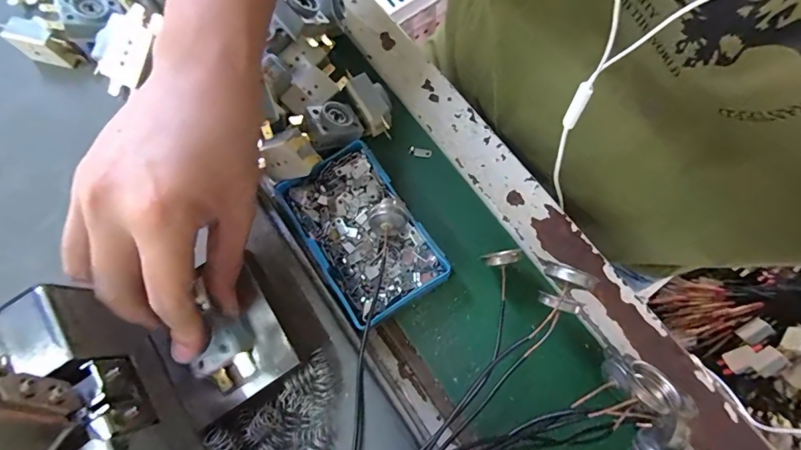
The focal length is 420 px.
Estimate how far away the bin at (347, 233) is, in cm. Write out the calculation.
Endpoints: (317, 166), (407, 303)
Real size ≈ 11.1 cm
Size in the image = √((407 - 317)² + (303 - 166)²) = 164 px
Depth = focal length × real size / size in the image = 420 × 11.1 / 164 = 28.4 cm
